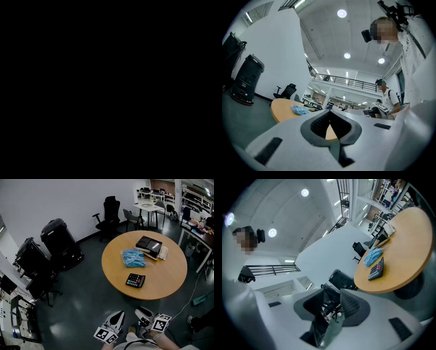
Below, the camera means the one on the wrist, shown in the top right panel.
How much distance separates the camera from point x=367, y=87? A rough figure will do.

4.00 m

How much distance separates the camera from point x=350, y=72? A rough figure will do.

5.06 m

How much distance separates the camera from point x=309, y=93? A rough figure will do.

6.09 m

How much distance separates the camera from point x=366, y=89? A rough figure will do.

3.98 m

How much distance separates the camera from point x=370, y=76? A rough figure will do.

4.27 m

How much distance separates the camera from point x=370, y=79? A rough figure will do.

4.23 m

